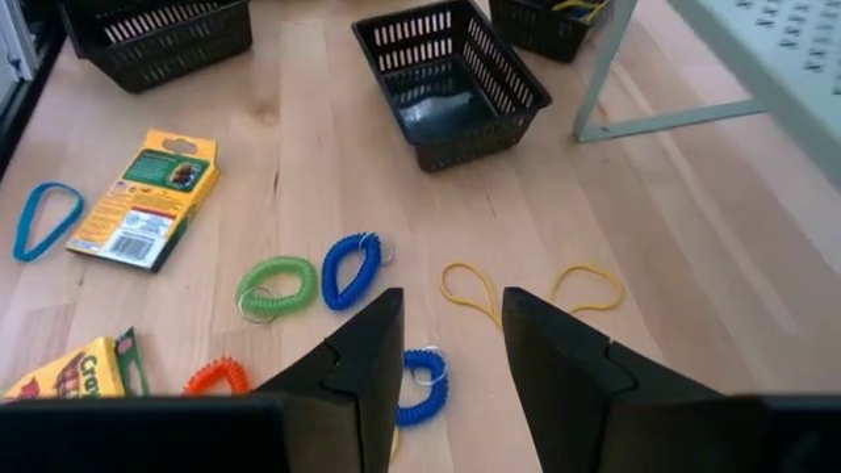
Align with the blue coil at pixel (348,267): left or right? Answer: left
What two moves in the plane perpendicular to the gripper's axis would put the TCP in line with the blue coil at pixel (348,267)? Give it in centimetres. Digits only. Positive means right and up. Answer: [-6.0, -7.3]
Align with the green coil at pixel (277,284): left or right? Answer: left
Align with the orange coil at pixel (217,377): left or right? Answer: left
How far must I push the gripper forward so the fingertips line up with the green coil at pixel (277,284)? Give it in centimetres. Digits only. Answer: 16.9
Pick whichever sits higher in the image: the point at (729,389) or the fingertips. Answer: the fingertips
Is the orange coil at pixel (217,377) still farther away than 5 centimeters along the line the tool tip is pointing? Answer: yes
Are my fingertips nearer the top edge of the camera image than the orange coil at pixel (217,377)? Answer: yes
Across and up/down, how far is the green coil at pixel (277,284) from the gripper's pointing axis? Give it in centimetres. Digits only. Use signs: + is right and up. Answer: [-10.9, -8.2]
